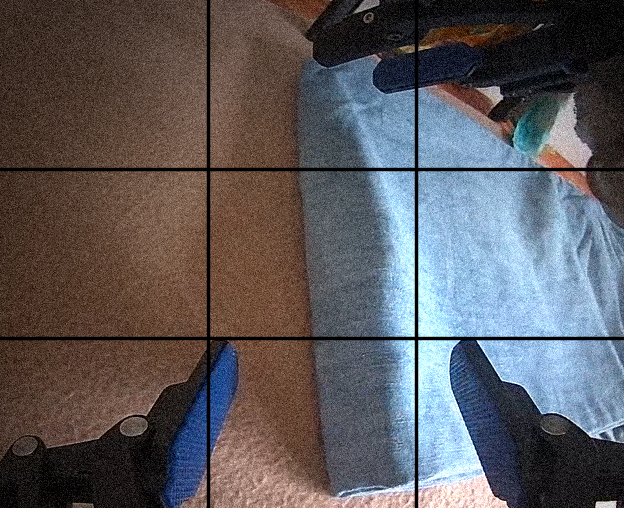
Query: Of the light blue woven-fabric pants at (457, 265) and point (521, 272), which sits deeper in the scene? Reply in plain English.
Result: Of the pair the light blue woven-fabric pants at (457, 265) and point (521, 272), the one farther out is point (521, 272).
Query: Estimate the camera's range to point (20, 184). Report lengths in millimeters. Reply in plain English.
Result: Seen from the camera, point (20, 184) lies at a depth of 114 millimeters.
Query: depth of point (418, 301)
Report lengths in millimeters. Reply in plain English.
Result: Looking through the camera, point (418, 301) is about 156 millimeters away.
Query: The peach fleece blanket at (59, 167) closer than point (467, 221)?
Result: Yes
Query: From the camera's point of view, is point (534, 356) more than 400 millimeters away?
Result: No
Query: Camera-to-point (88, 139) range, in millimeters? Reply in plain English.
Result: In this image, the depth of point (88, 139) is roughly 137 millimeters.
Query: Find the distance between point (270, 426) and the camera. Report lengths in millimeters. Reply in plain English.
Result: The camera is separated from point (270, 426) by 123 millimeters.
